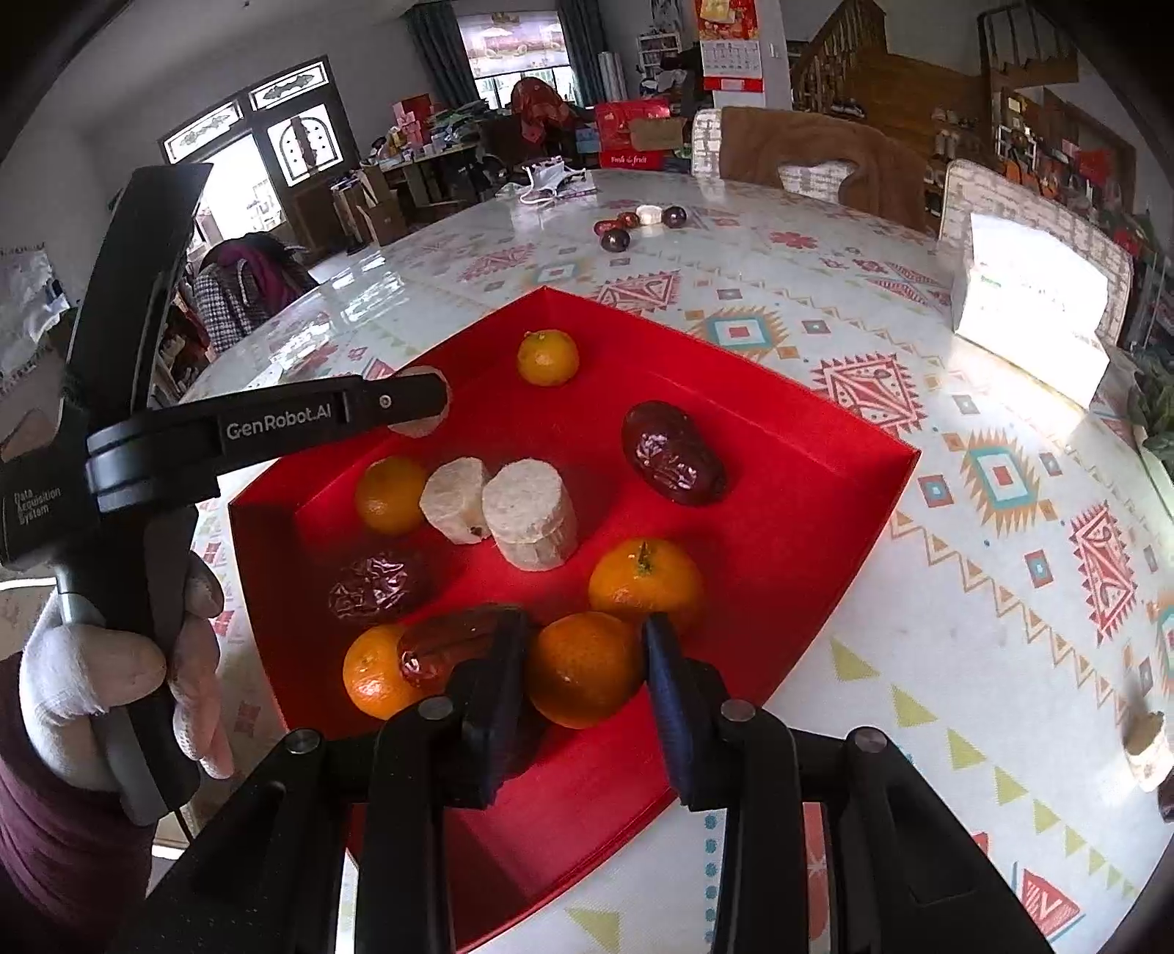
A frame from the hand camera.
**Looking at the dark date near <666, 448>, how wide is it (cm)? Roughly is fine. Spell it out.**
three centimetres

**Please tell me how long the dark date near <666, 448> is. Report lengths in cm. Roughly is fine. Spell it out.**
five centimetres

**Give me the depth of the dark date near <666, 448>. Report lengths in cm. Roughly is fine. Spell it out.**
seventeen centimetres

